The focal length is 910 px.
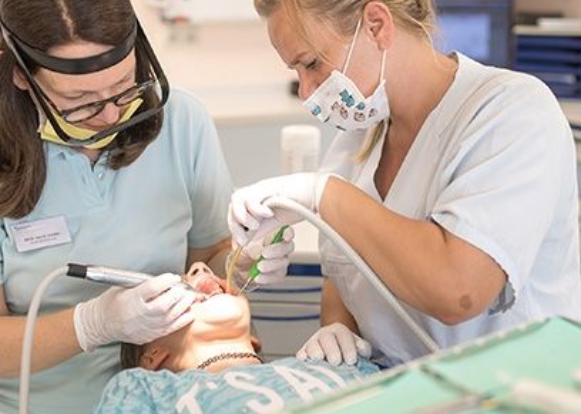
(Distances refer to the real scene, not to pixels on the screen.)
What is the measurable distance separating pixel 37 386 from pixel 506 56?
3098 millimetres

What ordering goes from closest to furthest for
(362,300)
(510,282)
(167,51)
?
(510,282) < (362,300) < (167,51)

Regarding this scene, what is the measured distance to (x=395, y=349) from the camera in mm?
1594

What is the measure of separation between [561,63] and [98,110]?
292 centimetres

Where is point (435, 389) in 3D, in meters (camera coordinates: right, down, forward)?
(0.14, 0.17, 0.87)

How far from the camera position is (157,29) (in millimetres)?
3778

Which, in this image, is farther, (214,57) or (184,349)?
(214,57)

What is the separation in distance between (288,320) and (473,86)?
90cm

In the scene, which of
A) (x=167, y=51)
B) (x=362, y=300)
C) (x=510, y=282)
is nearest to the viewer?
(x=510, y=282)

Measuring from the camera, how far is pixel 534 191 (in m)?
1.33

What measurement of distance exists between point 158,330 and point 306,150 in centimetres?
97

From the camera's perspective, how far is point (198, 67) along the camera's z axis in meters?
3.91

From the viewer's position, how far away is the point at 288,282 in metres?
2.18

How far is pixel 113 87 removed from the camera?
5.08 feet

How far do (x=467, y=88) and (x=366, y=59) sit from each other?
18cm

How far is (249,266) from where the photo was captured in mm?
1672

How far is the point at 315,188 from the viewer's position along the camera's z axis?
57.3 inches

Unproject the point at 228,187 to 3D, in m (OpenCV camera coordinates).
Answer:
(-0.13, -0.04, 1.89)

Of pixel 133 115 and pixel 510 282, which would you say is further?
pixel 133 115

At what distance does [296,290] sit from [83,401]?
67 centimetres

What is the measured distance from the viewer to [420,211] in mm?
1501

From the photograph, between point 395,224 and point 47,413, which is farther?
point 47,413

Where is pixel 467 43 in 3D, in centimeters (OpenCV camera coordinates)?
(82, -76, 420)
